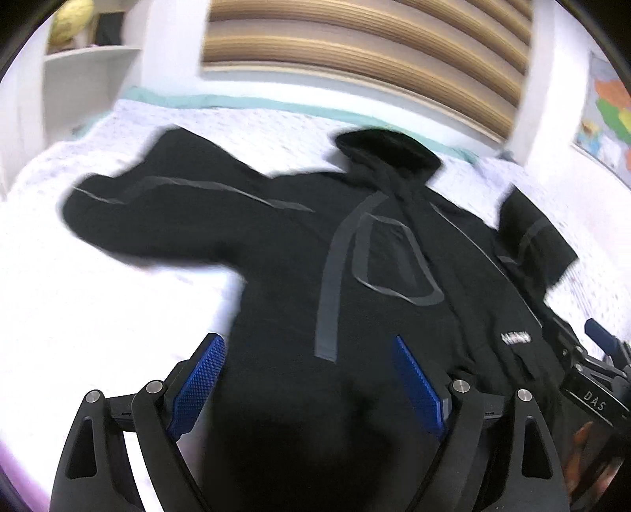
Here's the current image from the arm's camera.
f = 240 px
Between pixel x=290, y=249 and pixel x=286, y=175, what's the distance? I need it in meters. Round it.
0.19
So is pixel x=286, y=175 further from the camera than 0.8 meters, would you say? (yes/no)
no
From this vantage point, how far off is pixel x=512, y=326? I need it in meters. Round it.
0.24
